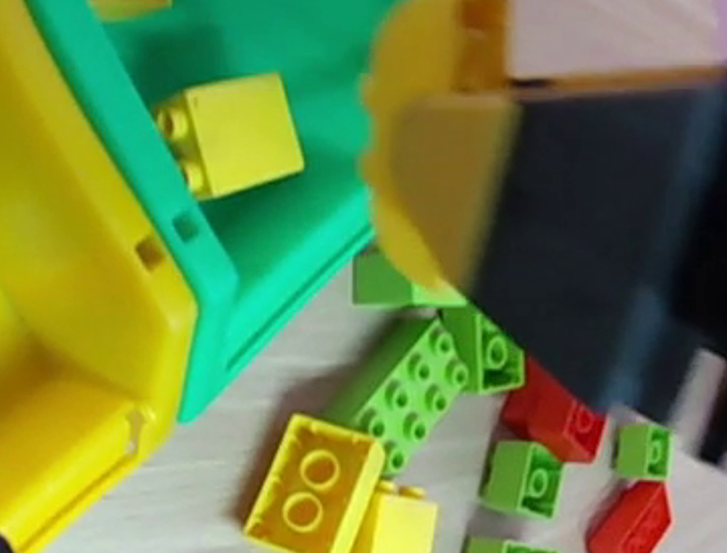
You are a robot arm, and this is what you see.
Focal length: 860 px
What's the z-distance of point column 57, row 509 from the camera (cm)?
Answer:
20.3
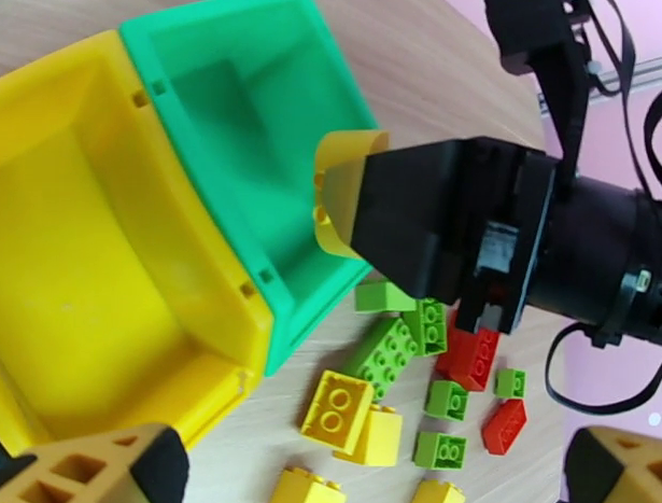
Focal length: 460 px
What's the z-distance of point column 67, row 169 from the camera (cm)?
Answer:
20.2
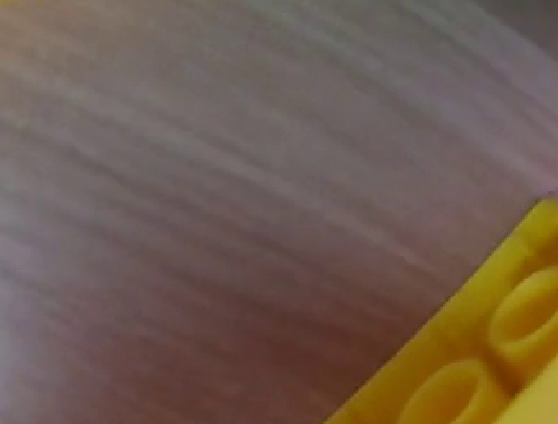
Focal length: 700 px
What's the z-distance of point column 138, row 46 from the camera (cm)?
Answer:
8.6
